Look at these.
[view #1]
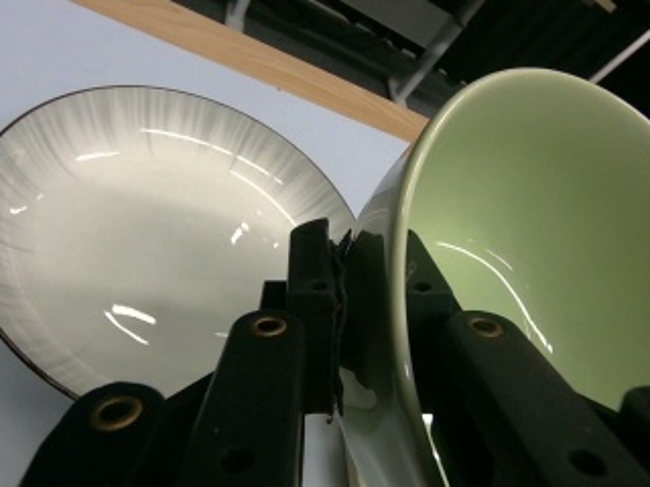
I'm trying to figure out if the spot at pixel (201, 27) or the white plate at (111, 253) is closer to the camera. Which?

white plate at (111, 253)

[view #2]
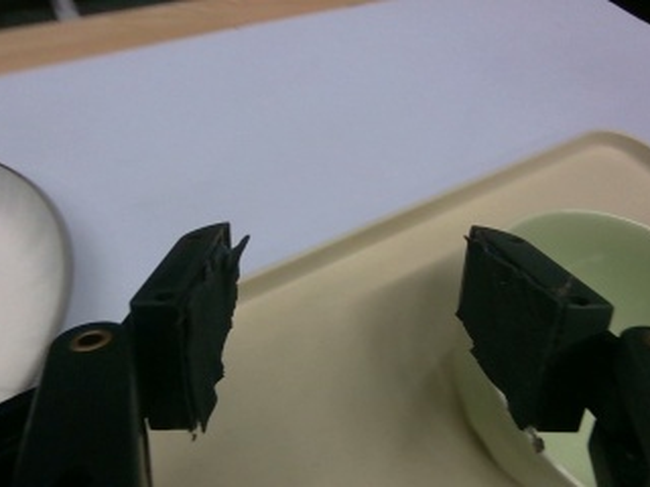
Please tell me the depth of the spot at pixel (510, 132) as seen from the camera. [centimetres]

32.5

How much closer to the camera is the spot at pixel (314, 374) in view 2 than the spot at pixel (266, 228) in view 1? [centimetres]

5.5

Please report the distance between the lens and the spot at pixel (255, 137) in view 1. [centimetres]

25.8

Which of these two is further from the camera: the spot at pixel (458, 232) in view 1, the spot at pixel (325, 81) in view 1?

spot at pixel (325, 81) in view 1

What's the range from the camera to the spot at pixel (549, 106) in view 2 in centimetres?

35.3

